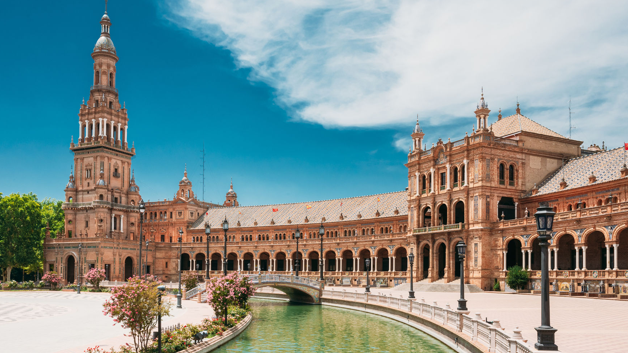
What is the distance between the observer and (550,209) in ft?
50.0

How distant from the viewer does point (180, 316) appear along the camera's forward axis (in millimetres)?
34161

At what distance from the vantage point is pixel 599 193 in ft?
167

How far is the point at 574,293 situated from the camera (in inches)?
1816

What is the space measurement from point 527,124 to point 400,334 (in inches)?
1566

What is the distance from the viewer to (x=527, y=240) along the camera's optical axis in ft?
176

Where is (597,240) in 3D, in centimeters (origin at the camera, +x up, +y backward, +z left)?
(-543, -4941, -2413)

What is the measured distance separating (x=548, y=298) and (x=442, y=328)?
13.6 m

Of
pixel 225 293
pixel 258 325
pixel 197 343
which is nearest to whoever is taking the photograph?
pixel 197 343

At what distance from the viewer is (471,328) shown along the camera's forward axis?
23931 mm

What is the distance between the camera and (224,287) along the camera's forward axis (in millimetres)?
30475

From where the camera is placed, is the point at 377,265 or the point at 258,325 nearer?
the point at 258,325

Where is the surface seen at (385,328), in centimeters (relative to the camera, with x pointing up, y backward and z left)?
(-886, -3392, -418)

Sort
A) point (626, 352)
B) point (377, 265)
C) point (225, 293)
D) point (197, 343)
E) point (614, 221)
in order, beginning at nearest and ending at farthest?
point (626, 352) → point (197, 343) → point (225, 293) → point (614, 221) → point (377, 265)

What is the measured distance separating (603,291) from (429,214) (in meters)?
26.4

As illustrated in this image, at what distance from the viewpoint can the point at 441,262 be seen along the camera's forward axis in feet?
213

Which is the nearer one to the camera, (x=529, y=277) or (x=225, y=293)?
(x=225, y=293)

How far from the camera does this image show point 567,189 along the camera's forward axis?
5393cm

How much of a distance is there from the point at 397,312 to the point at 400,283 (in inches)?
1090

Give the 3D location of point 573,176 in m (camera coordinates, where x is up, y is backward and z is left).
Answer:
(-0.02, -56.45, -25.26)

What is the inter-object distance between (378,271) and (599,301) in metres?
37.0

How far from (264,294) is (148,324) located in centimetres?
4362

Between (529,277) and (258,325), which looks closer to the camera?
(258,325)
